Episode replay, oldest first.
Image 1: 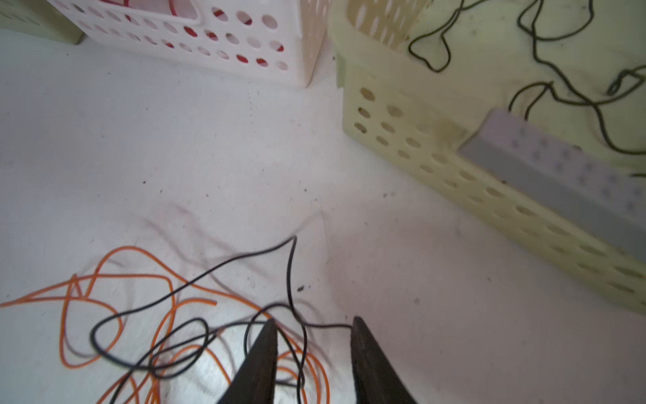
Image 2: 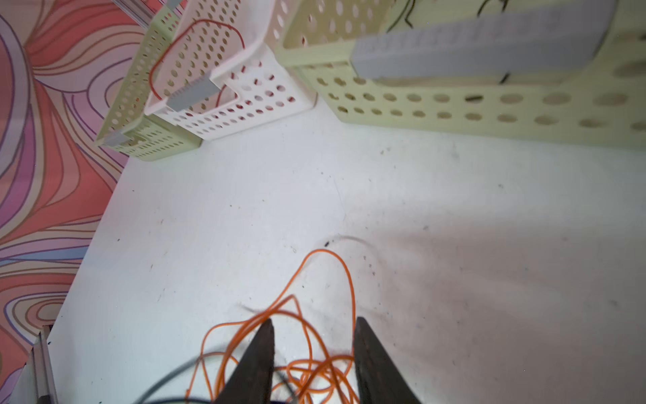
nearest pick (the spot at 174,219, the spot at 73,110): The spot at 174,219.
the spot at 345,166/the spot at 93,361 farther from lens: The spot at 93,361.
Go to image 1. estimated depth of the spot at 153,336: 5.7 inches.
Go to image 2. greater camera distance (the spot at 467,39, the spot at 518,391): The spot at 518,391.
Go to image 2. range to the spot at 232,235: 9.6 inches.
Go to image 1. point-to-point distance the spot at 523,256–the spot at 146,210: 9.8 inches.
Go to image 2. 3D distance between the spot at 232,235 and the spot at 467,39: 9.2 inches.
